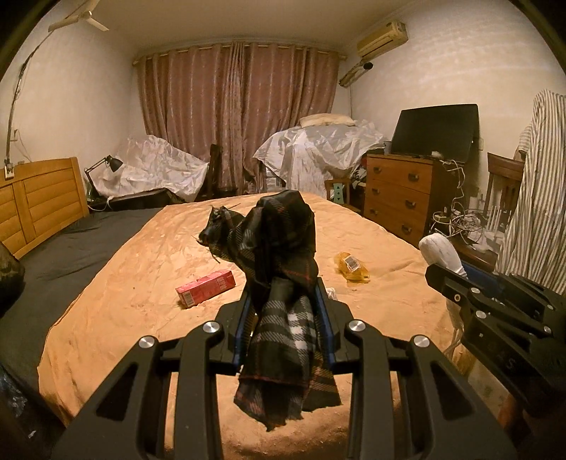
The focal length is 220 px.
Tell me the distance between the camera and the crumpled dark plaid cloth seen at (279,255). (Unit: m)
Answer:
around 0.106 m
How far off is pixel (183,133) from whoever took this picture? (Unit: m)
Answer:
around 2.207 m
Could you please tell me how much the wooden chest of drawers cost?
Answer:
Sorry, the photo can't show that.
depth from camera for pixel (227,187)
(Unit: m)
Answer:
around 2.484 m
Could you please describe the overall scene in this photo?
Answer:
The photo shows a room with pale walls, where black gripper parts frame a large surface covered in orange fabric. A dark plaid cloth is in front of the gripper, with a red package and a yellow packet lying beyond it. In the background are curtains, furniture draped in plastic sheeting, and a wooden chest of drawers with a dark screen on top.
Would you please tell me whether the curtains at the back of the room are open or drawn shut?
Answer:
They are drawn shut.
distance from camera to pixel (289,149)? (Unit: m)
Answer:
around 2.071 m
